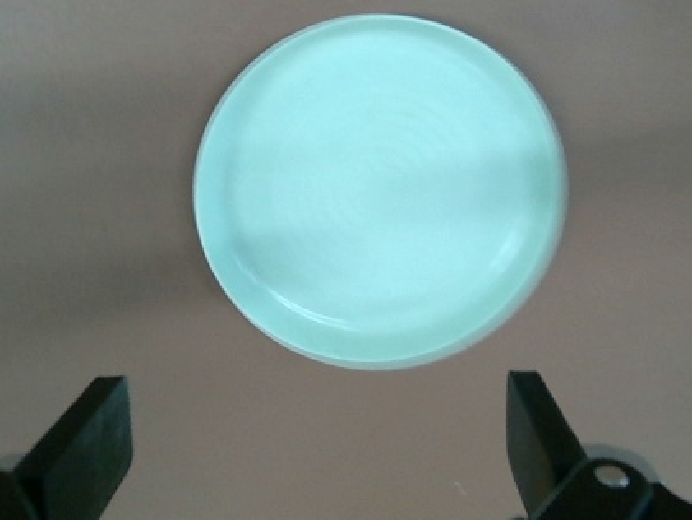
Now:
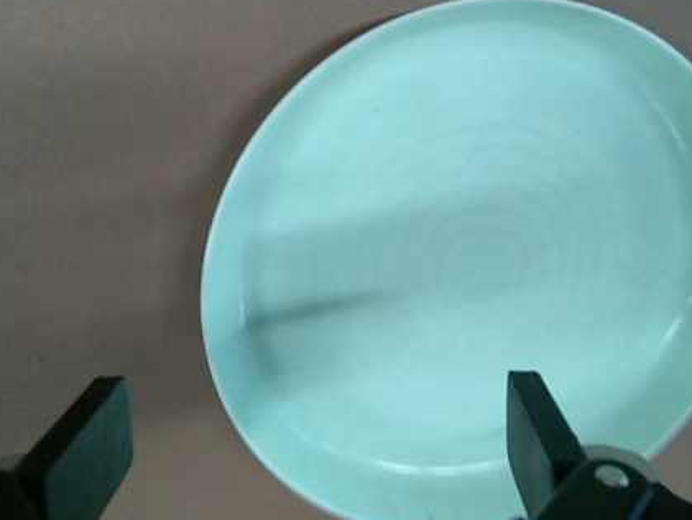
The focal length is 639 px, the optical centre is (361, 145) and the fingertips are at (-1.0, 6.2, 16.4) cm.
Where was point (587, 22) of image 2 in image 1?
[442, 34]
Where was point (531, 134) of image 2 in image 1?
[411, 104]
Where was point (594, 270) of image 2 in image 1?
[459, 197]
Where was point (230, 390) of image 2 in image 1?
[229, 284]
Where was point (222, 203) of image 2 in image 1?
[204, 153]
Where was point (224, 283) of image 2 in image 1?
[213, 209]
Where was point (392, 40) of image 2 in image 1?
[315, 40]
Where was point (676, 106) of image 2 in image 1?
[505, 90]
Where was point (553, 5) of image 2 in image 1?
[416, 21]
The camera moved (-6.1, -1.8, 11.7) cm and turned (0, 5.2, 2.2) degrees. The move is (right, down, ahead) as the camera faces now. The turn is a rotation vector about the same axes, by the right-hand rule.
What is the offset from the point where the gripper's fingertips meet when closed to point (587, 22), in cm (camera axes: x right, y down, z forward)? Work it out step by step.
Same point in image 1: (442, 34)
Lens distortion: small
With the camera's turn undone = (442, 34) rotated by (0, -5.2, -2.2) degrees = (379, 33)
Shift in x = 379 − 587 = -208 px
Pixels from centre = 379 − 361 = 18 px
Depth = (focal length × move right − pixels from centre × move ahead) / shift = (639 × (-6.1) − 18 × 11.7) / (-208) = (-3897.9 − 210.6) / (-208) = -4108.5 / (-208) = 19.8 cm
Right of the camera = (x − centre x) × depth / focal length = (587 − 361) × 19.8 / 639 = 7.0 cm
Down from the camera = (y − centre y) × depth / focal length = (22 − 145) × 19.8 / 639 = -3.8 cm
Offset = (right, down, depth) − fingertips = (7.0, -3.8, 19.8) − (-1.0, 6.2, 16.4) = (8.0, -10.0, 3.4) cm
If I closed now, would that point be between the fingertips? no
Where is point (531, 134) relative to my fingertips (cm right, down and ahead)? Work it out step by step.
Same point in image 1: (411, 104)
Lens distortion: small
With the camera's turn undone = (411, 104) rotated by (0, -5.2, -2.2) degrees = (351, 103)
Shift in x = 351 − 531 = -180 px
Pixels from centre = 351 − 361 = -10 px
Depth = (focal length × move right − pixels from centre × move ahead) / shift = (639 × (-6.1) − (-10) × 11.7) / (-180) = (-3897.9 − (-117)) / (-180) = -3780.9 / (-180) = 21.0 cm
Right of the camera = (x − centre x) × depth / focal length = (531 − 361) × 21.0 / 639 = 5.6 cm
Down from the camera = (y − centre y) × depth / focal length = (134 − 145) × 21.0 / 639 = -0.4 cm
Offset = (right, down, depth) − fingertips = (5.6, -0.4, 21.0) − (-1.0, 6.2, 16.4) = (6.6, -6.6, 4.6) cm
If I closed now, would that point be between the fingertips? no
